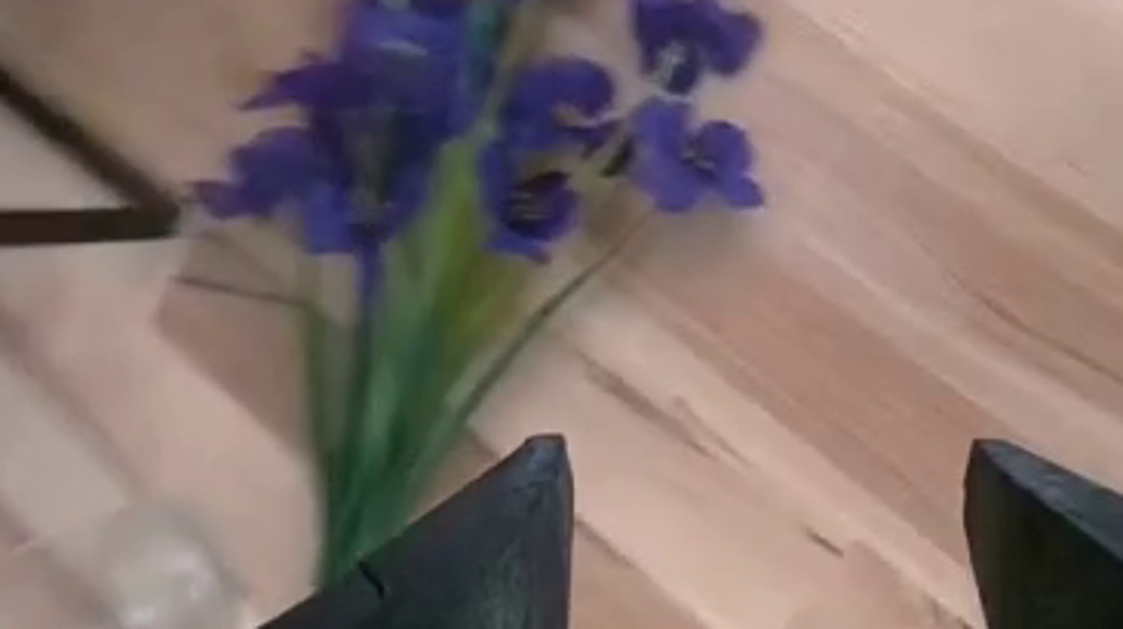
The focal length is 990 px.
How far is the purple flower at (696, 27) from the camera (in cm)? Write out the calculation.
Real span ≈ 3.1 cm
Edges: (633, 32), (756, 24)
Span in the image = √((756 - 633)² + (32 - 24)²) = 123 px
Distance from the camera = focal length · real span / span in the image = 990 · 3.1 / 123 = 25.0 cm
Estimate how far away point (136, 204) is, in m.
0.299
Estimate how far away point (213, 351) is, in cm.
29.6
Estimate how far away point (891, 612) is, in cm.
24.4
